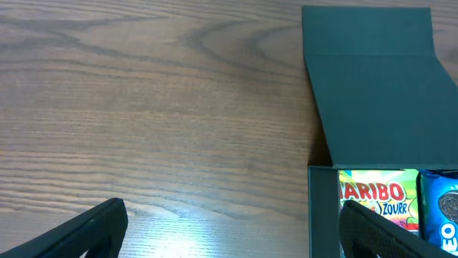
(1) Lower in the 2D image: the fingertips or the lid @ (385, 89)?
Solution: the fingertips
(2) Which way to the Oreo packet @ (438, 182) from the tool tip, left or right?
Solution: right
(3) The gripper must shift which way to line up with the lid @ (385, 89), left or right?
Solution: right
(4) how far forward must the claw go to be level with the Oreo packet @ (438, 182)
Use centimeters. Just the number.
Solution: 15.8
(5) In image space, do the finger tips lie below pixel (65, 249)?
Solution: no
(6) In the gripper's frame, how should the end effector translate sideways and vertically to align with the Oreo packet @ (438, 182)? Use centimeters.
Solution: right by 25.8, down by 11.3
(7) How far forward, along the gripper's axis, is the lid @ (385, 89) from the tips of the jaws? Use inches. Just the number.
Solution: 9.1
